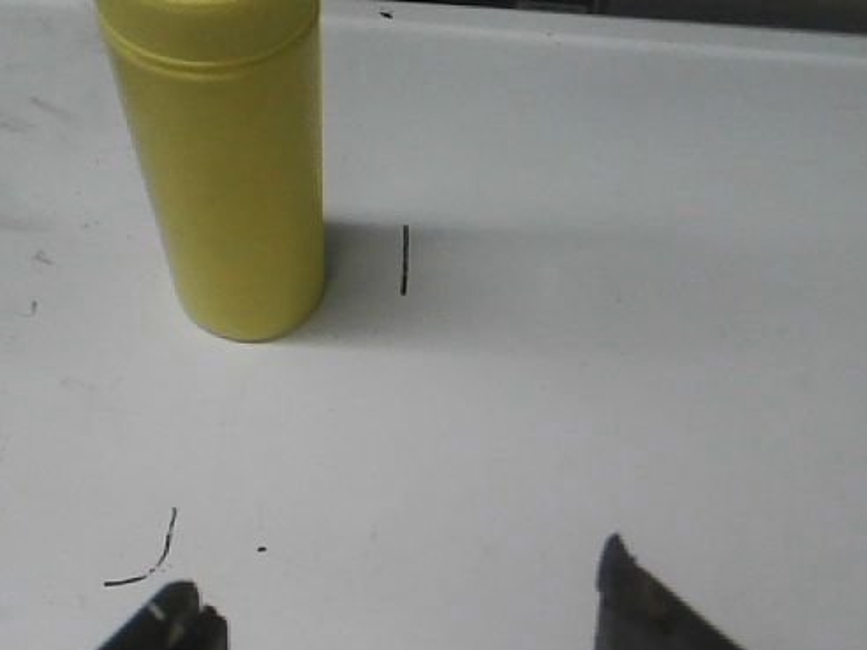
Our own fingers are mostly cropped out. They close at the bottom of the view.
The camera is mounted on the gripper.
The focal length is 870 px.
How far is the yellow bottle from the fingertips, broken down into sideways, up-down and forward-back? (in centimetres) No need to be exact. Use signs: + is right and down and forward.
(-5, -7, +15)

